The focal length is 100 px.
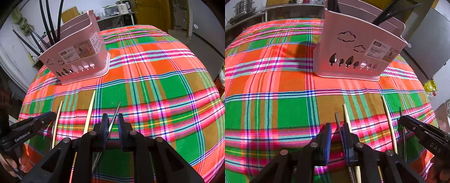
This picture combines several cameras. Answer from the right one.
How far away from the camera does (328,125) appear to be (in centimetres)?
11.1

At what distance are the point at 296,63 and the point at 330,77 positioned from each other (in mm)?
70

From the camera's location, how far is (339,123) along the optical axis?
0.128 metres

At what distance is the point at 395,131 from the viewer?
0.146 m

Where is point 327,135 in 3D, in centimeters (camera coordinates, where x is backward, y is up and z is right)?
(-9.0, -4.3, -1.0)

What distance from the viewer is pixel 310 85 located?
0.150m

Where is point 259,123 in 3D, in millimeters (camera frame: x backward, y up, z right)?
(-96, -40, -105)

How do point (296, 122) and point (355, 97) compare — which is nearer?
point (296, 122)

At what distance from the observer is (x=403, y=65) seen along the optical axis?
317 millimetres

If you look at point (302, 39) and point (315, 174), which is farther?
point (302, 39)

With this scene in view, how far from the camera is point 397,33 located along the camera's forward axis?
14.6 cm

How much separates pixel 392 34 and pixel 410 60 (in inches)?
44.19

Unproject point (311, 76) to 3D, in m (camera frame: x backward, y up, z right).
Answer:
(-0.161, 0.026, -0.044)

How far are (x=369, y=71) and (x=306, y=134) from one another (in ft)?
0.513

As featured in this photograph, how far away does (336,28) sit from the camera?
104 millimetres

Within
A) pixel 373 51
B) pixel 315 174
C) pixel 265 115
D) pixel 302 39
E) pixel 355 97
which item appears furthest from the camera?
pixel 302 39

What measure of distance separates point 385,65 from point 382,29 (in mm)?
86

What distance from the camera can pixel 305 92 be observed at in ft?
0.464

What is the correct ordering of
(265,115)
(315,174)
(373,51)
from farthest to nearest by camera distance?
(373,51)
(265,115)
(315,174)

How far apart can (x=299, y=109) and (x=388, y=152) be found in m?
0.116

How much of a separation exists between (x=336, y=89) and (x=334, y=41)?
7.6 centimetres

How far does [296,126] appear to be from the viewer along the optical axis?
0.112 metres
